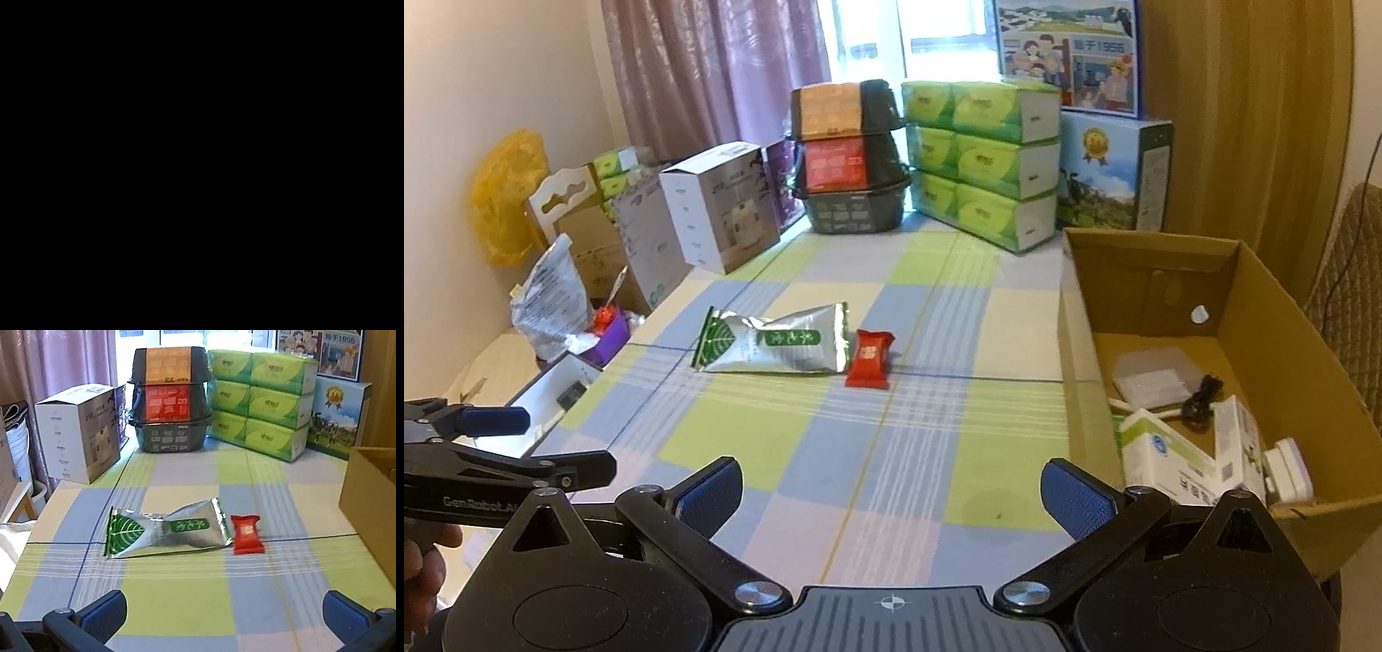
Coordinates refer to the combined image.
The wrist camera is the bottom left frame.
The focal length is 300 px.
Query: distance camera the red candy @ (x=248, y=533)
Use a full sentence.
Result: The camera is separated from the red candy @ (x=248, y=533) by 18.0 inches.
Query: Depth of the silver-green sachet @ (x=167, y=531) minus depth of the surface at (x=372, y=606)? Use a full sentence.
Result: Depth-wise, the silver-green sachet @ (x=167, y=531) exceeds the surface at (x=372, y=606) by 4.1 inches.
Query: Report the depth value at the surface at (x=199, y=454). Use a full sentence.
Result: The surface at (x=199, y=454) lies at roughly 29.2 inches from the camera.
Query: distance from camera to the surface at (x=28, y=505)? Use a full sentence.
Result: The z-distance from the camera to the surface at (x=28, y=505) is 53.0 inches.
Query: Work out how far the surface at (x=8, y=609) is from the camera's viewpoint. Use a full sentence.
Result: In this image, the depth of the surface at (x=8, y=609) is roughly 13.5 inches.
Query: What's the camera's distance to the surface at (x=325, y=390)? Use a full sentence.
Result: In this image, the depth of the surface at (x=325, y=390) is roughly 26.5 inches.
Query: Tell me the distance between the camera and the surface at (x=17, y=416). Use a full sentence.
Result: From the viewpoint of this photo, the surface at (x=17, y=416) is 52.2 inches away.
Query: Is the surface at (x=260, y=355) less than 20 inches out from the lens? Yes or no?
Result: no
